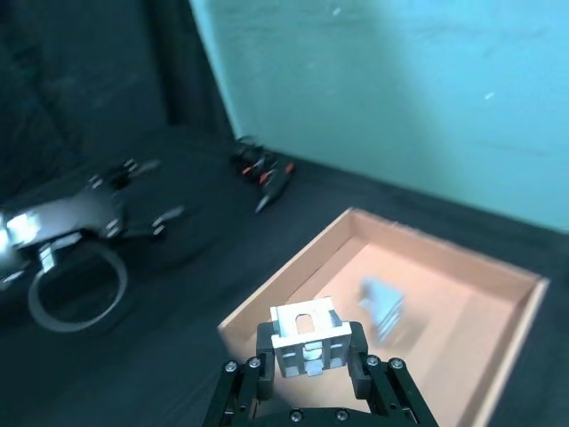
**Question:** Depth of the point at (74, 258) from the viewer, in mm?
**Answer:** ~471 mm

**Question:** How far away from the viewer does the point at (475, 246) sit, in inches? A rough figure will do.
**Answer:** ~15 in

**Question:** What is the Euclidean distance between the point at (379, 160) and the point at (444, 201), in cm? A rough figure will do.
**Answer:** ~40 cm

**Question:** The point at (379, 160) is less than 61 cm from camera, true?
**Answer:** No

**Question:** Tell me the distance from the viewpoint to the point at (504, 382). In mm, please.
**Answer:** ~272 mm

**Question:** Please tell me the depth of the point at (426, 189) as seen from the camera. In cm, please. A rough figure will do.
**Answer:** ~80 cm

